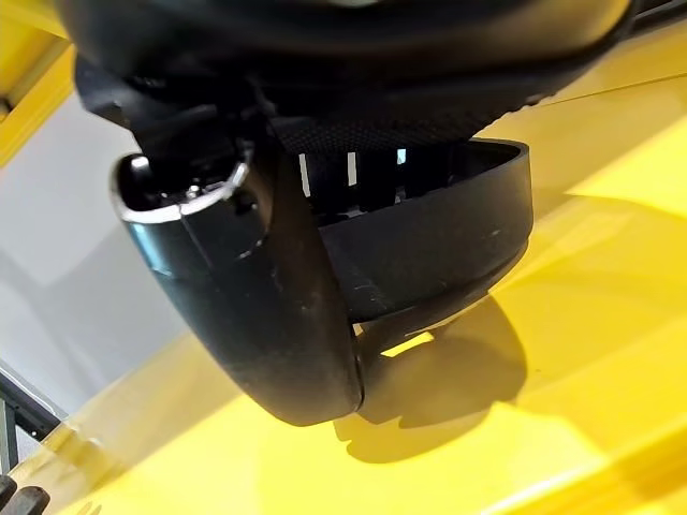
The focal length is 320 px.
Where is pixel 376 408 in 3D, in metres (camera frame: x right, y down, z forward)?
(0.012, 0.052, 0.118)

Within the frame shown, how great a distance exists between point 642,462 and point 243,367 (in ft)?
0.287

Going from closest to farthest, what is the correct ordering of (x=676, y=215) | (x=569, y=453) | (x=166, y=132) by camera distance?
(x=166, y=132), (x=569, y=453), (x=676, y=215)

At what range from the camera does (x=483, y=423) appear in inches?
3.65

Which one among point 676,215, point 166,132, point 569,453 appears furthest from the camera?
point 676,215

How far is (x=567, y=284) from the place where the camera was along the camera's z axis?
115 mm

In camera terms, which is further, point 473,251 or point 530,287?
point 530,287

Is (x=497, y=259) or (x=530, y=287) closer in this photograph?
(x=497, y=259)

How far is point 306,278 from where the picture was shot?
0.064 meters

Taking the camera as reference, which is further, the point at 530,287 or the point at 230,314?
the point at 530,287

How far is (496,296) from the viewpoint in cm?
12.7

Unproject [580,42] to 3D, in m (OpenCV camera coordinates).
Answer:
(0.039, -0.037, 0.053)

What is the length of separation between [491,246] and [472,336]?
45 mm

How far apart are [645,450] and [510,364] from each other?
0.124ft

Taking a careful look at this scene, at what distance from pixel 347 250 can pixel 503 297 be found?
0.260 ft

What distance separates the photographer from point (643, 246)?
11.1 centimetres

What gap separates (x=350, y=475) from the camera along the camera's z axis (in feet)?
0.344

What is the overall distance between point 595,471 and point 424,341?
58mm

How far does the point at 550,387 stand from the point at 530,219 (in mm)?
48

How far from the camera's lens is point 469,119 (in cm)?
6.6

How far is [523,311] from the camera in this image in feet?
0.379

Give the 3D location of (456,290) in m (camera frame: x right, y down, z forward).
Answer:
(0.030, 0.006, 0.086)

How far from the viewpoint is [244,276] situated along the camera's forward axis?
0.057 m
